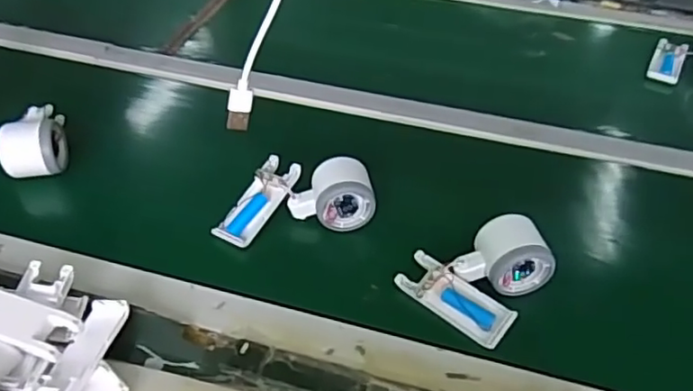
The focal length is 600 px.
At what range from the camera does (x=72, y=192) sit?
67.2cm

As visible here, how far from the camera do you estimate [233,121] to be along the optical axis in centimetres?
37.4

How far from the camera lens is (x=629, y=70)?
83.1cm

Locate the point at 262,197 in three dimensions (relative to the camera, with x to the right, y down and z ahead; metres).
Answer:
(-0.084, 0.002, 0.603)

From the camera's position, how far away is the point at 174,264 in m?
0.686

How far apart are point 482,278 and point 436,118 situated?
0.866 feet

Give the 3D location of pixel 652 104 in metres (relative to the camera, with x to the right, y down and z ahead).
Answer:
(0.426, -0.126, 0.838)

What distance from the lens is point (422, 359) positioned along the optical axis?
499 millimetres

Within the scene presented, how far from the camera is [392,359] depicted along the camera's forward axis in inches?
19.61

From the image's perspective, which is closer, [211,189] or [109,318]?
[109,318]

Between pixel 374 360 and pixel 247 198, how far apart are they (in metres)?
0.213

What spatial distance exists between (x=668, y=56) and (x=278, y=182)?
59.6cm

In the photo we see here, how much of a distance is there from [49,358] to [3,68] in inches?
19.34

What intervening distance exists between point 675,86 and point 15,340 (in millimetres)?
832

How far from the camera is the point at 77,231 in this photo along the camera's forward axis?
2.169ft

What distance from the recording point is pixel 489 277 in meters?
0.541

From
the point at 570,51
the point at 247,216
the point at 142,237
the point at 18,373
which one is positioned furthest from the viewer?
the point at 570,51

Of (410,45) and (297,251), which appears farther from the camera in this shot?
(410,45)

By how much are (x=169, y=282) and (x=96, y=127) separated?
0.889ft

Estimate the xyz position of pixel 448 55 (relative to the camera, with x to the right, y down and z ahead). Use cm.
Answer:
(15.2, -20.8, 89.5)

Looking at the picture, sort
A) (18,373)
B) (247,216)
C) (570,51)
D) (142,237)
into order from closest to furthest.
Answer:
1. (18,373)
2. (247,216)
3. (142,237)
4. (570,51)

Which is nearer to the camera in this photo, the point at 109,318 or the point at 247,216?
the point at 109,318

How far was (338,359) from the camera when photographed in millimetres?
499
